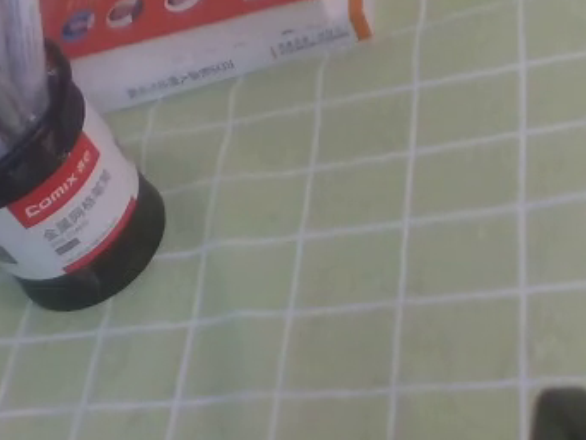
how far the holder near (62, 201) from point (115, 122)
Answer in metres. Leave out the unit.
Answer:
0.131
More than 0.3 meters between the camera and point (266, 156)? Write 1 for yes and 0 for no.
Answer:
1
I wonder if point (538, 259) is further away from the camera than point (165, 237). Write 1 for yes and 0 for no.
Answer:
0
